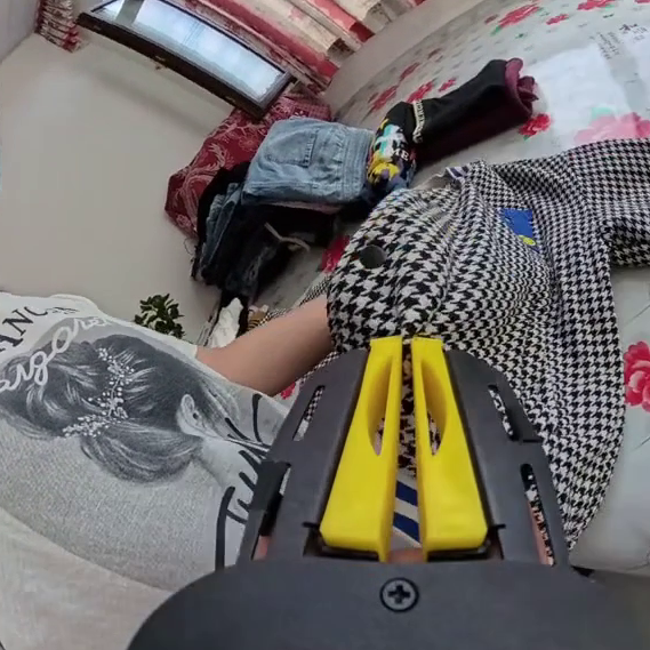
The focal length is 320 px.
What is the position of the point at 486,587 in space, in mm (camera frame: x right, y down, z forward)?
(25, 44, 37)

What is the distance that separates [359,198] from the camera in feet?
2.877

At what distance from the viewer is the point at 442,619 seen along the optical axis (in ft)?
0.115

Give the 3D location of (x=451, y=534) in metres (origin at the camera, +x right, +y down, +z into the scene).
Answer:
(0.024, 0.043, 0.053)

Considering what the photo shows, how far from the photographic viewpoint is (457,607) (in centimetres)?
3.6

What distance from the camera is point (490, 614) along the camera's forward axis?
33 mm

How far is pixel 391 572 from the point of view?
1.74 inches

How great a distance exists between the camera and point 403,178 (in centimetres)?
77.9

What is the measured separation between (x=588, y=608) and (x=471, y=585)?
0.075 feet

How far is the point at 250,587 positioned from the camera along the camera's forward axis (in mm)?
45

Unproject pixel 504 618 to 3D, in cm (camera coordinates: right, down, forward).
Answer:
(2.6, 4.7, 3.2)

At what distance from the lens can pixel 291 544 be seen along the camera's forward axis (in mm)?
58

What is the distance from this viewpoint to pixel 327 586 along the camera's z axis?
44mm
